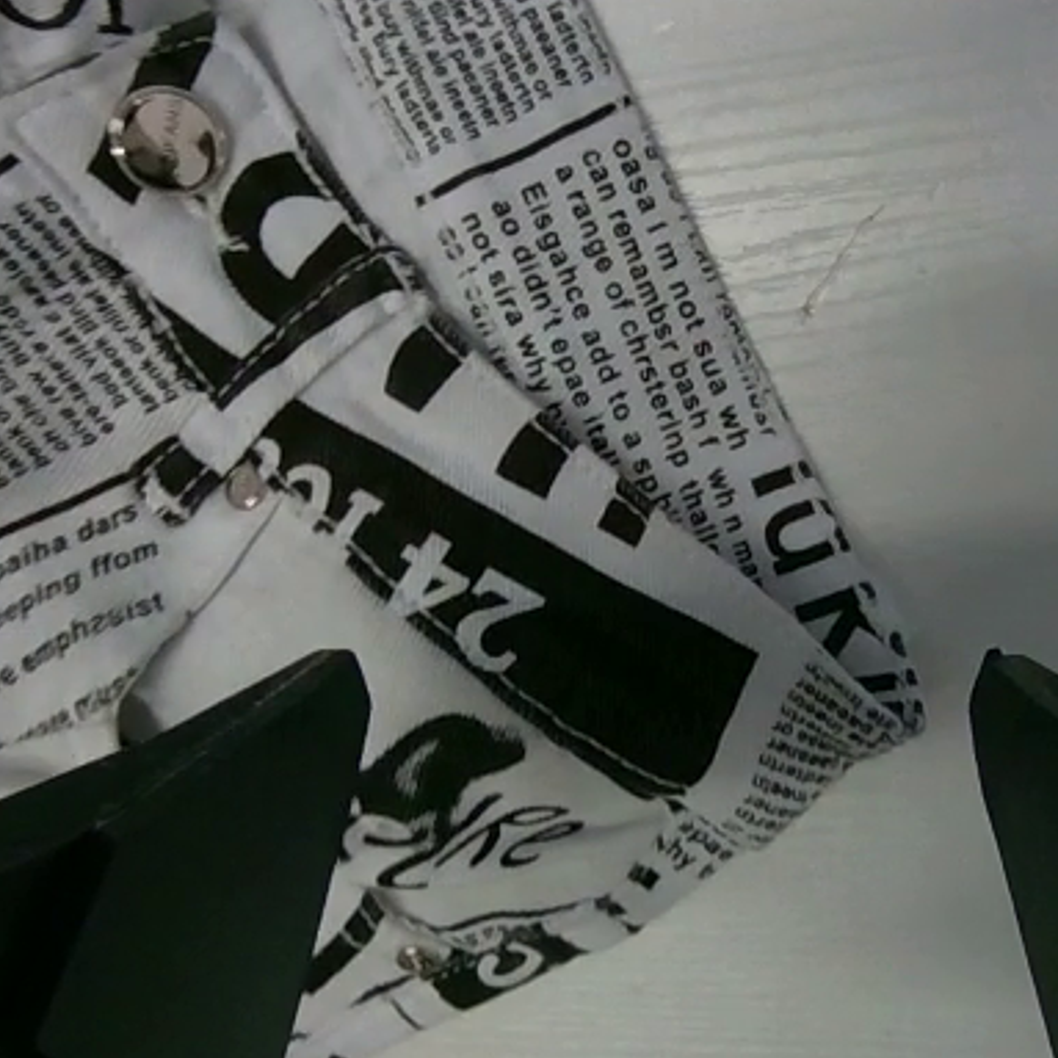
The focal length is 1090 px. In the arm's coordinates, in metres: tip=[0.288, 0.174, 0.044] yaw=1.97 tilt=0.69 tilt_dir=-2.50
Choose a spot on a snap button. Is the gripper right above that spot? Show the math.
Snap button: at (161, 139)
Going straight down, the gripper lands at: (700, 624)
Offset right in the picture ≈ -0.090 m
Offset up in the picture ≈ 0.079 m
Picture right, in the arm's axes = (cos(yaw), sin(yaw)) = (cos(1.97), sin(1.97)) = (-0.389, 0.921)
Picture up, in the arm's axes = (-sin(yaw), cos(yaw)) = (-0.921, -0.389)
Move = offset right × picture right + offset up × picture up = -0.090 × (-0.389, 0.921) + 0.079 × (-0.921, -0.389) = (-0.038, -0.114) m
New position = tip + move = (0.288, 0.174) + (-0.038, -0.114) = (0.250, 0.060) m
Distance to move = √((-0.038)² + (-0.114)²) = 0.120 m
Lined up (within 0.02 m)? 0.120 ≥ 0.02, so no
